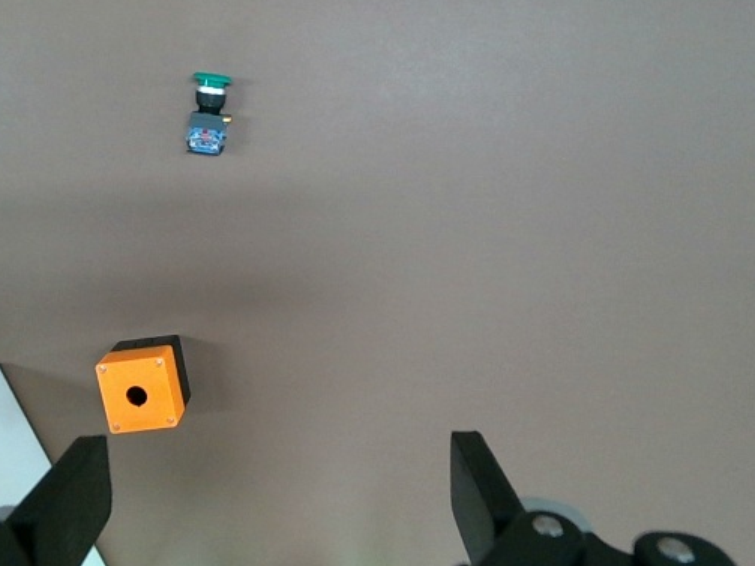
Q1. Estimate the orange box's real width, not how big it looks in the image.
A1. ~88 mm

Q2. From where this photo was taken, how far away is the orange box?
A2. ~590 mm

